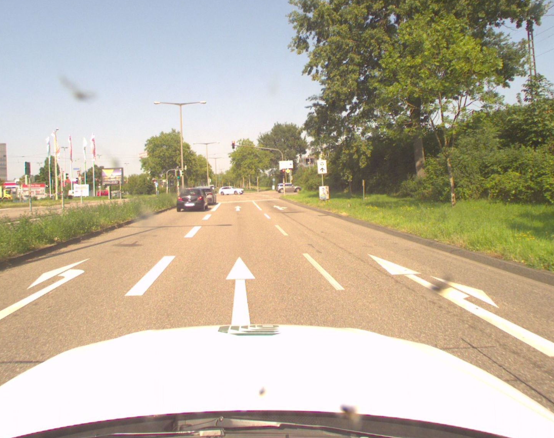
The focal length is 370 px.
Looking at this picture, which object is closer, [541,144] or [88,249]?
[88,249]

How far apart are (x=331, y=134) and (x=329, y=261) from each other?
80.1 feet

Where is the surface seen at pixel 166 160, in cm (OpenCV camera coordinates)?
(-2358, -1213, 7594)

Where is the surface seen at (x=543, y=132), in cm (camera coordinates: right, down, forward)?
(1227, -403, 1828)

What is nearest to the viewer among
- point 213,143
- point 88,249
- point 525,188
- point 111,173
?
point 88,249

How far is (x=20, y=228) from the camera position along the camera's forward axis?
832 centimetres

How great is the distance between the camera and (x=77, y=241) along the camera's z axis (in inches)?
398

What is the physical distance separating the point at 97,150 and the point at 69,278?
6581 cm

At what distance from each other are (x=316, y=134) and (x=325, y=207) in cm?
876

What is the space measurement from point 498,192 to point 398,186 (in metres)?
13.7

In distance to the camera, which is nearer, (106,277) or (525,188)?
(106,277)

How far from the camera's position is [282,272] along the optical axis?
6.75 metres

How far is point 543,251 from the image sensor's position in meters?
6.89

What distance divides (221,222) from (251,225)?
1787 millimetres

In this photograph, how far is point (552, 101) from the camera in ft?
62.2

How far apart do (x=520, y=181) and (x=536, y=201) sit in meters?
3.31

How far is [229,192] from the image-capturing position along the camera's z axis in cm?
6308

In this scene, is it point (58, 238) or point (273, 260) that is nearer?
point (273, 260)

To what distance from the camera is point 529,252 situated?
679 centimetres

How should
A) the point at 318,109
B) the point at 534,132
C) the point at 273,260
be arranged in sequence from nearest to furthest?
the point at 273,260, the point at 534,132, the point at 318,109

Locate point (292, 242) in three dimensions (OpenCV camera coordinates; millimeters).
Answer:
(357, 601, 10195)

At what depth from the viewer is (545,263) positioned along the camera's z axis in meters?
6.42

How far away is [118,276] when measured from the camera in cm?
636
